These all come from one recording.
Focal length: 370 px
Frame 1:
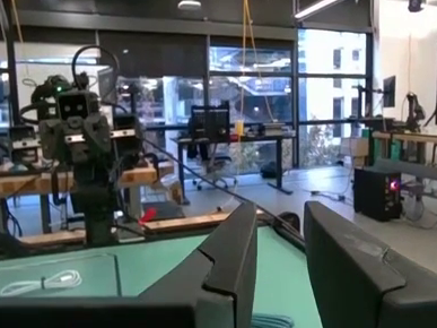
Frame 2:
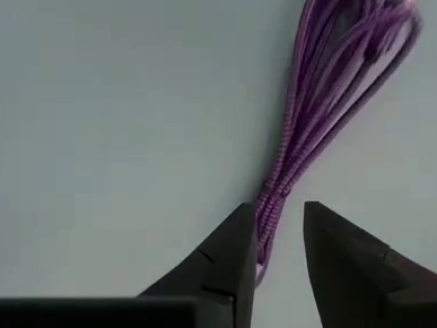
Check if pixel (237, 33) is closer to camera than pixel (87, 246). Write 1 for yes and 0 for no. 1
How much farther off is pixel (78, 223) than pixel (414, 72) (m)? 0.06
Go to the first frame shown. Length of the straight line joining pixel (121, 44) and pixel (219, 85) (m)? 1.31
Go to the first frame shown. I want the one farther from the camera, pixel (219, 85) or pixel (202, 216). pixel (219, 85)
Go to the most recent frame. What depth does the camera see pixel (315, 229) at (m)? 0.09
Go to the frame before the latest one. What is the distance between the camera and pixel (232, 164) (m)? 4.81
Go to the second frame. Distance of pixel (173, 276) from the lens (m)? 0.06
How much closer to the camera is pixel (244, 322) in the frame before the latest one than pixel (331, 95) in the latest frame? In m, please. 0.06
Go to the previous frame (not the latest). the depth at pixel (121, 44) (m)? 4.61
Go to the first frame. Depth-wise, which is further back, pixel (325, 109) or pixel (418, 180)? pixel (325, 109)
